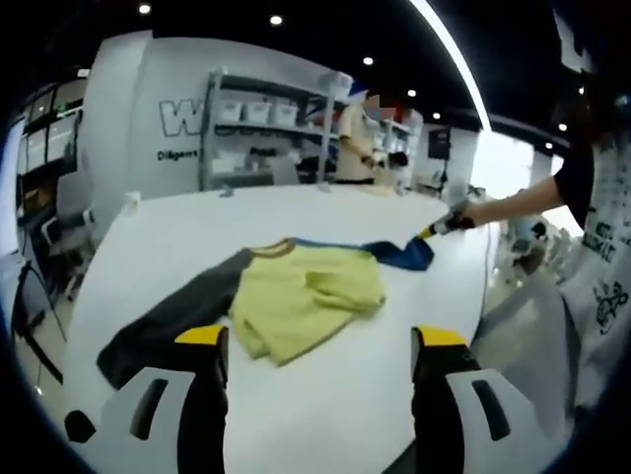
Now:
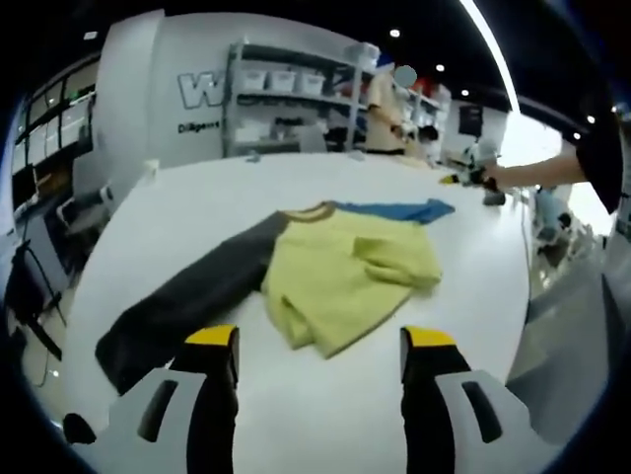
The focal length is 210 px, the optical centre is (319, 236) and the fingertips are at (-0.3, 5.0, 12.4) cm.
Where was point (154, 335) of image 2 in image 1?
[145, 348]
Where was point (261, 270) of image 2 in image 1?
[229, 298]
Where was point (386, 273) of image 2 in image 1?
[333, 300]
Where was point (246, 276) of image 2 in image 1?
[217, 303]
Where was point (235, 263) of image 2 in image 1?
[208, 292]
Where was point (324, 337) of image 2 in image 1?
[276, 351]
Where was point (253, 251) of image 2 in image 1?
[223, 283]
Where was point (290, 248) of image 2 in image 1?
[252, 280]
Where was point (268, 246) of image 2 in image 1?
[235, 279]
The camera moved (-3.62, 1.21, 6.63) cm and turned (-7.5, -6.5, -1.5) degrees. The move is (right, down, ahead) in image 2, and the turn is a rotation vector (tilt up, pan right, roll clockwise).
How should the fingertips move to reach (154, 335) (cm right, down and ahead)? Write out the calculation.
In image 1: (145, 348)
Lens distortion: too large to triangulate
Depth by eye ≈ 14.7 cm
Right of the camera ≈ -17.0 cm
Down from the camera ≈ 10.2 cm
From the fingertips = (right, down, depth) - fingertips = (-17.0, 10.2, 14.7) - (-0.3, 5.0, 12.4) = (-16.7, 5.2, 2.3) cm
Between the fingers? no
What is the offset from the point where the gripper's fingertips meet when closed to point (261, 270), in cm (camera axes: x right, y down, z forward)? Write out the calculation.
In image 1: (229, 298)
Lens distortion: small
Without the rotation = (229, 298) rotated by (7.5, 6.5, 1.5) degrees = (257, 265)
Shift in y = 265 - 270 = -5 px, too small to triangulate
Depth by eye ≈ 25.4 cm
Right of the camera ≈ -7.3 cm
Down from the camera ≈ 4.2 cm
From the fingertips = (right, down, depth) - fingertips = (-7.3, 4.2, 25.4) - (-0.3, 5.0, 12.4) = (-7.0, -0.8, 13.0) cm
Between the fingers? no
